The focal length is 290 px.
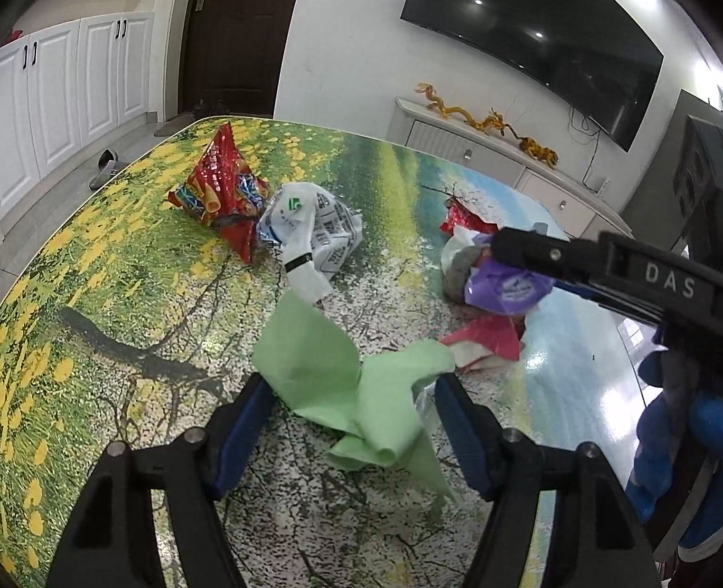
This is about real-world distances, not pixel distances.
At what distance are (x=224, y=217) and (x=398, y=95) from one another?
1.41 meters

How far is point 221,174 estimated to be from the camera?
154 millimetres

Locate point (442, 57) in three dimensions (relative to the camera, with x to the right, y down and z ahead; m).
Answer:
(0.397, -1.137, 1.018)

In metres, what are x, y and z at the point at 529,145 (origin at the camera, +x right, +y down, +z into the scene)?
(0.877, -0.775, 1.189)

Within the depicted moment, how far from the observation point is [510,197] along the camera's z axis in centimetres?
39.1

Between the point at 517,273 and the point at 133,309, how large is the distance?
0.682 feet

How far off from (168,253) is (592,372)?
1.132ft

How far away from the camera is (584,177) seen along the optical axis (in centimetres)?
138.2

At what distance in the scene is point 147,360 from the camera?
114mm

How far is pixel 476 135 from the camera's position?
1065mm

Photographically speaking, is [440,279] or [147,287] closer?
[147,287]

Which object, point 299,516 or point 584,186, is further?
point 584,186

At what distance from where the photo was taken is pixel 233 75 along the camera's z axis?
151.5 cm

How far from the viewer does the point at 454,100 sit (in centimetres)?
118.3

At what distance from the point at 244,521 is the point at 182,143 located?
384 millimetres

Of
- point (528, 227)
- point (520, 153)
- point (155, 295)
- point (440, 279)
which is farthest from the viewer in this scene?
point (520, 153)

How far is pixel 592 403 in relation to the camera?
0.542ft
